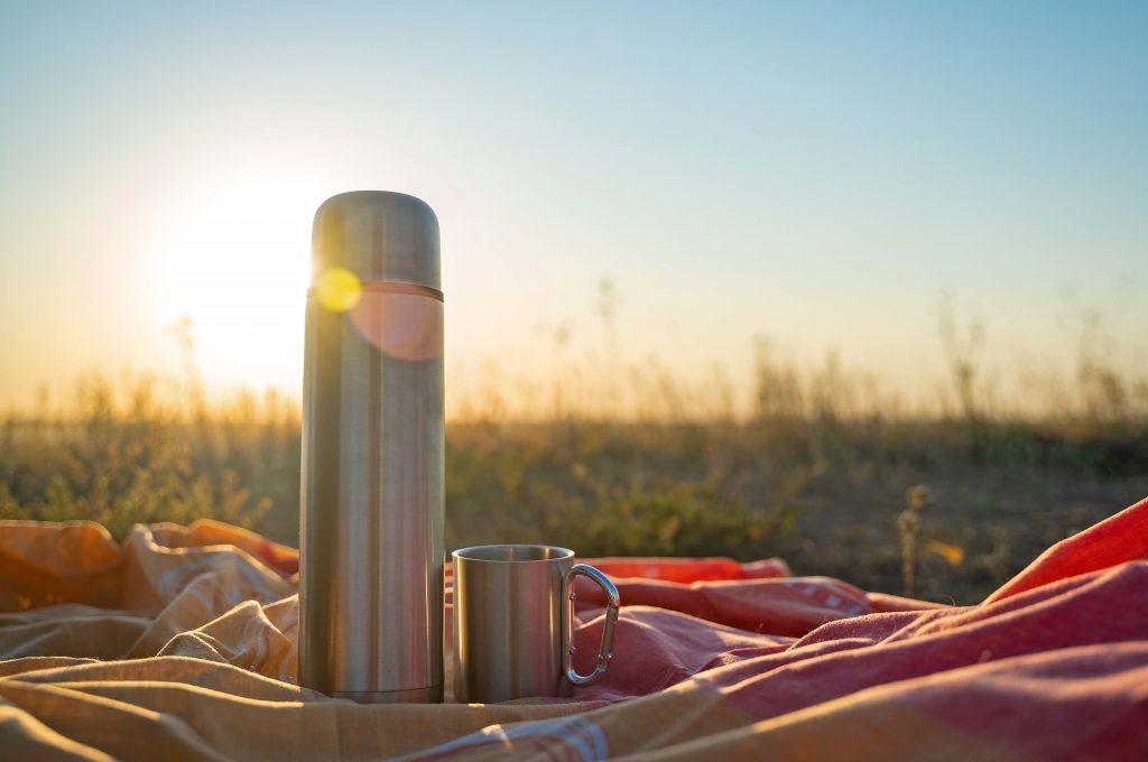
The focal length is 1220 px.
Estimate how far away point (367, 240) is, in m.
0.661
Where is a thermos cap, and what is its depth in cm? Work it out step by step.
Location: (377, 239)
Edge pixels: (313, 228), (437, 249)
Span in the image = √((437 − 313)² + (249 − 228)²) = 126 px
True span ≈ 6.9 cm
Distance from the camera = focal length × true span ÷ span in the image = 1220 × 6.9 ÷ 126 = 66.8 cm
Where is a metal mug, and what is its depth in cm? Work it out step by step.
Location: (521, 622)
Edge pixels: (503, 700), (538, 545)
Span in the image = √((538 − 503)² + (700 − 545)²) = 159 px
True span ≈ 8.8 cm
Distance from the camera = focal length × true span ÷ span in the image = 1220 × 8.8 ÷ 159 = 67.5 cm
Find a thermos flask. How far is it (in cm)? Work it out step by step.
Location: (375, 453)
Edge pixels: (371, 700), (375, 194)
Span in the image = √((375 − 371)² + (700 − 194)²) = 506 px
True span ≈ 27.5 cm
Distance from the camera = focal length × true span ÷ span in the image = 1220 × 27.5 ÷ 506 = 66.3 cm
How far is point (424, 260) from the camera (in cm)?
67.6
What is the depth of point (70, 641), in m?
0.845
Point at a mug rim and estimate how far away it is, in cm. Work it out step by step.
Location: (505, 546)
Edge pixels: (450, 554), (573, 554)
Span in the image = 573 − 450 = 123 px
True span ≈ 7.1 cm
Distance from the camera = focal length × true span ÷ span in the image = 1220 × 7.1 ÷ 123 = 70.4 cm
